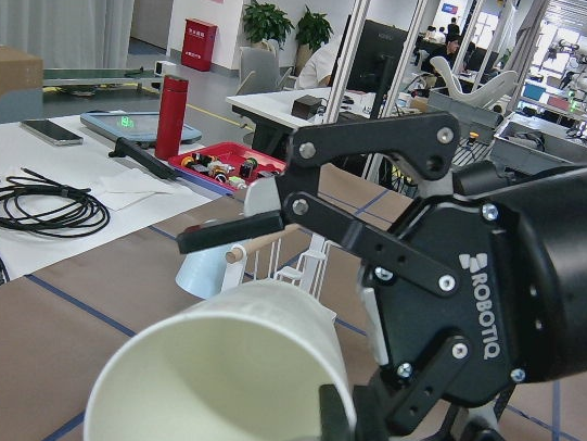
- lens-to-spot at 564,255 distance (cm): 16
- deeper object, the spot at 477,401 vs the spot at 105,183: spot at 105,183
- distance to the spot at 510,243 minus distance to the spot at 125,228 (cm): -85
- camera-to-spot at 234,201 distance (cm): 108
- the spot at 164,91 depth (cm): 132
